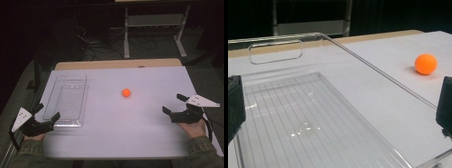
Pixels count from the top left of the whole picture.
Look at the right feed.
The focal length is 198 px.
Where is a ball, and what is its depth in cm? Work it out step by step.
Pixel: (425, 65)
Edges: (426, 54), (426, 75)
Apparent size = 75 − 54 = 21 px
True size ≈ 4.3 cm
Depth = focal length × true size / apparent size = 198 × 4.3 / 21 = 40.5 cm
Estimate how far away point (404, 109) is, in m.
0.207
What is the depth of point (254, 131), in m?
0.238
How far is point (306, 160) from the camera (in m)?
0.207
